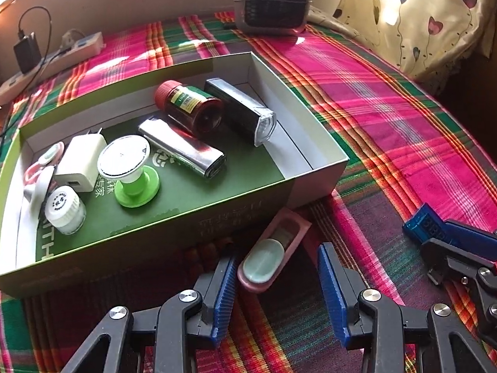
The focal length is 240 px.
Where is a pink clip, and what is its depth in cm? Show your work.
Location: (287, 225)
Opposite edges: (257, 241), (286, 262)
Size in the image = sqrt((286 - 257)^2 + (262 - 241)^2) = 36 px
Actual size: about 1.7 cm
Depth = focal length * actual size / size in the image = 240 * 1.7 / 36 = 11.3 cm
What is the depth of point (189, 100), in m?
0.150
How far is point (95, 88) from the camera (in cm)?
20.7
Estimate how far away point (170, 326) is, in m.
0.060
